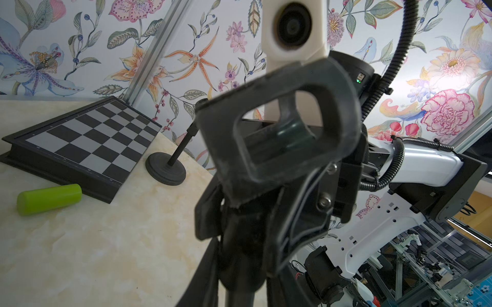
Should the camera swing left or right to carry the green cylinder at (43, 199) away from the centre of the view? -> Right
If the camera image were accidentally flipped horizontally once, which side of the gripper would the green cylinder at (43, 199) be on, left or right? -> Right
